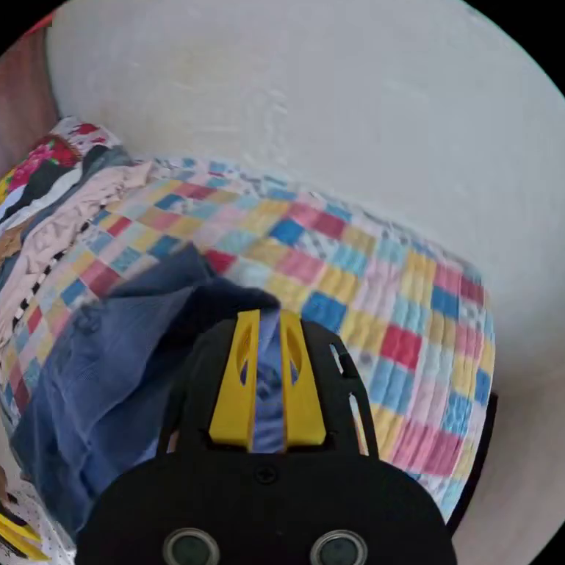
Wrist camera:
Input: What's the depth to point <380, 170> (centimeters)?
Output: About 42.8 centimeters.
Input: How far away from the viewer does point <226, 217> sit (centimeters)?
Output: Somewhere near 48.0 centimeters.
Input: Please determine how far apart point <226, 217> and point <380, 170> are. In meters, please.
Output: They're about 0.383 meters apart.
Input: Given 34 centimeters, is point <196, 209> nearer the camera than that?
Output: Nope
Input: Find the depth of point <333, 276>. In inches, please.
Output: It's about 15.3 inches away.
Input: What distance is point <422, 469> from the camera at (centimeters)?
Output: About 18.0 centimeters from the camera.
